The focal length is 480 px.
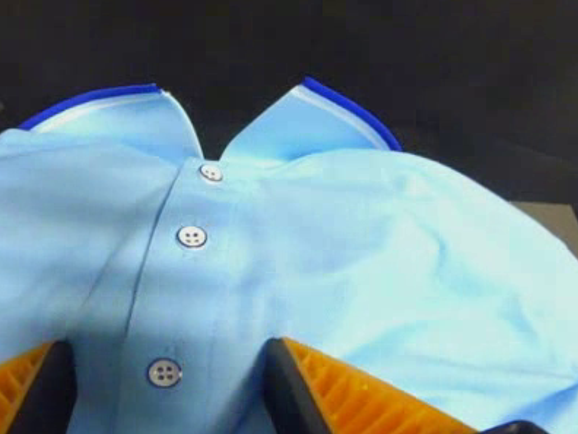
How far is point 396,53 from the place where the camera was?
630mm

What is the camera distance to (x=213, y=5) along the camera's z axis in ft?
1.770

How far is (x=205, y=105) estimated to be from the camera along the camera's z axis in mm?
670

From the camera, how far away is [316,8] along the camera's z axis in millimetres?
561

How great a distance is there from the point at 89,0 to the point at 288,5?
0.255 m

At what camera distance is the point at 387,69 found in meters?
0.652

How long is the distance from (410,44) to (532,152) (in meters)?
0.388

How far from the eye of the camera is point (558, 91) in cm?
71.1

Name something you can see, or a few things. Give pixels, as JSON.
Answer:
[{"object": "button placket", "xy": [181, 262]}]

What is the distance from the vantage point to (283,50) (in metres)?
0.608

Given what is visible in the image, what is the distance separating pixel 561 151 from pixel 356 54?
1.677 feet

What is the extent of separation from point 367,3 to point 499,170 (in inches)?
18.66

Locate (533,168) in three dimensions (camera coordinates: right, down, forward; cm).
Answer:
(49.7, -9.1, 86.8)

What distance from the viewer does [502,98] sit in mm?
715

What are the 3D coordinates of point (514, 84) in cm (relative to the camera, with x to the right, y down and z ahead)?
(38.0, -22.7, 69.3)
